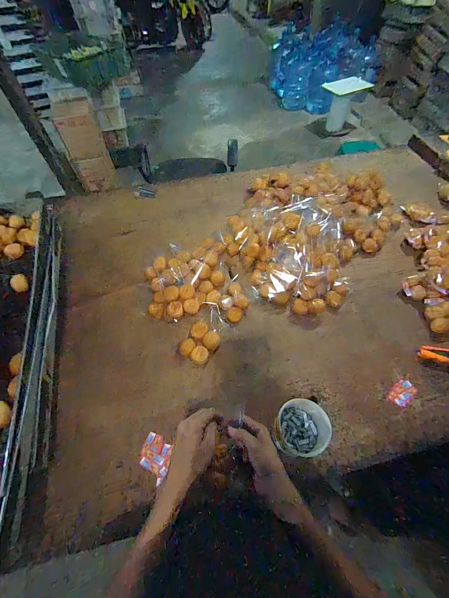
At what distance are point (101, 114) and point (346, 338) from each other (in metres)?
2.372

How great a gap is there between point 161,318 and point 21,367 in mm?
352

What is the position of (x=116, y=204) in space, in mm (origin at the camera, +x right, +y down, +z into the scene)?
(-445, -390, 1120)

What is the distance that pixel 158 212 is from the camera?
3.583 ft

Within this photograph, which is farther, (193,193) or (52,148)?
(52,148)

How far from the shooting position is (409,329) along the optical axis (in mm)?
841

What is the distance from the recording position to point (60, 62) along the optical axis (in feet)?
6.199

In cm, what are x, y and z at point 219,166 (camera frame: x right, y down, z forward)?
(-3.2, -84.5, 173.0)

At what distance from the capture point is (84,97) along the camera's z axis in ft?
6.656

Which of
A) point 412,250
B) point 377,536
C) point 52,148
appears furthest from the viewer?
point 52,148

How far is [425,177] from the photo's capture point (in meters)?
1.204

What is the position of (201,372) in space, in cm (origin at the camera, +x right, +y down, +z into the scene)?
(-6.3, 20.5, 75.7)

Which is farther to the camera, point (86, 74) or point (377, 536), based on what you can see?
point (86, 74)

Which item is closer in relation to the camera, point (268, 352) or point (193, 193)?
point (268, 352)

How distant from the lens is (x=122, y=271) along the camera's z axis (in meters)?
0.969

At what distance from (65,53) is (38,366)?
7.552 ft

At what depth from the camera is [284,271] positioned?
881 mm

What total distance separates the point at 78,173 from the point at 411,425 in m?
2.446

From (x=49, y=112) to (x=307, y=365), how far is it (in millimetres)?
2382

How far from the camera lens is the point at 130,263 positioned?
981 mm

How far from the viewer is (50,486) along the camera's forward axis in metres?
0.616

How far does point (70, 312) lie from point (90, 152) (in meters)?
1.721

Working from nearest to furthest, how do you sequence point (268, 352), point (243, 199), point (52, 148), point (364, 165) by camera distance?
point (268, 352) < point (243, 199) < point (364, 165) < point (52, 148)
